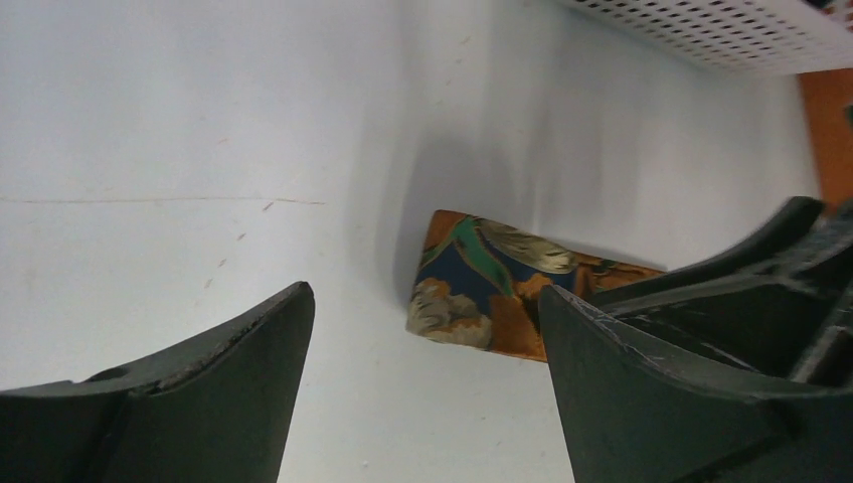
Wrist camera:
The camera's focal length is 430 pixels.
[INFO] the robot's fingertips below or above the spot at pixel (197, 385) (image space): above
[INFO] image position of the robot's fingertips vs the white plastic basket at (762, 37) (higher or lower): lower
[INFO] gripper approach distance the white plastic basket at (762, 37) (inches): 8
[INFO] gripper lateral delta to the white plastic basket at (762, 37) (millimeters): right: 216
